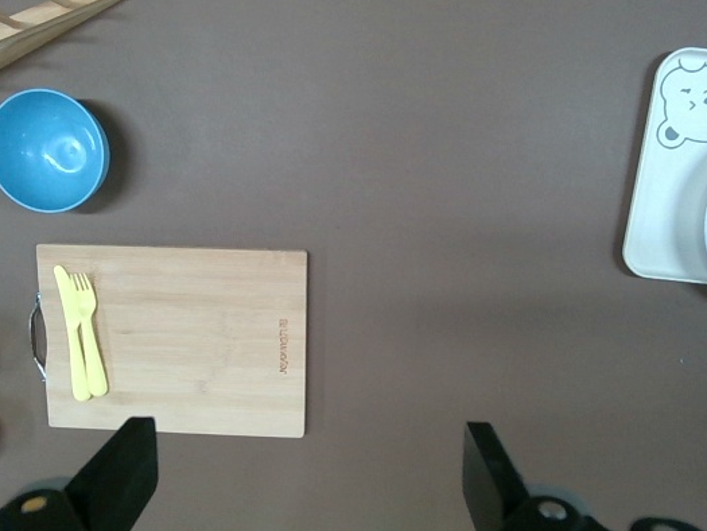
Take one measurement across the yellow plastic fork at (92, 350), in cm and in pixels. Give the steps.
Physical size ≈ 15.4 cm
Opposite edges: (81, 274), (100, 395)
Size in pixels = sqrt((100 - 81)^2 + (395 - 274)^2) = 122 px
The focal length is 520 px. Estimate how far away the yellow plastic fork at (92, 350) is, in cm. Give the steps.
Distance = focal length * physical size / size in pixels = 520 * 15.4 / 122 = 65.6 cm
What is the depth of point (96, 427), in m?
0.664
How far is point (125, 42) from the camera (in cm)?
60.4
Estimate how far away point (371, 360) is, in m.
0.655
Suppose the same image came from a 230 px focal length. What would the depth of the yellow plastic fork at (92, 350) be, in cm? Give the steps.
Distance = focal length * physical size / size in pixels = 230 * 15.4 / 122 = 29.0 cm
